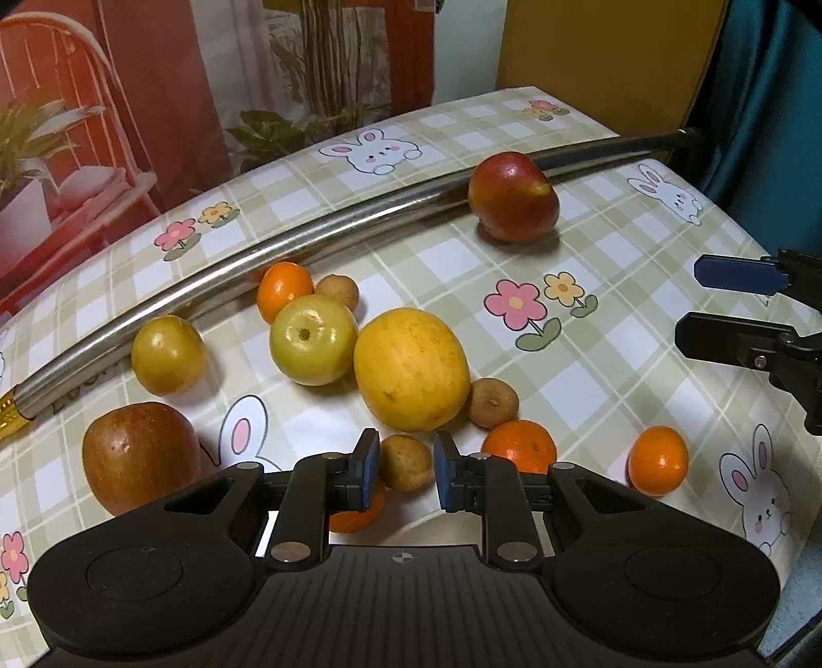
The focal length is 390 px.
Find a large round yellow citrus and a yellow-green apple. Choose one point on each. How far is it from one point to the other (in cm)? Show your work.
Large round yellow citrus: pixel (409, 360), depth: about 16.3 cm
Yellow-green apple: pixel (312, 337), depth: about 18.2 cm
Offset across the image: about 4.7 cm
Depth offset = 18.2 - 16.3 = 1.9 cm
Total distance = sqrt(offset across the image^2 + depth offset^2) = sqrt(4.7^2 + 1.9^2) = 5.1 cm
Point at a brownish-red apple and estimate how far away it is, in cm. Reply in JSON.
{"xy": [512, 198], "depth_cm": 22.5}
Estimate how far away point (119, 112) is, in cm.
30.6
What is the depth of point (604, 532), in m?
0.061
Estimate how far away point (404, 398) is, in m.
0.162
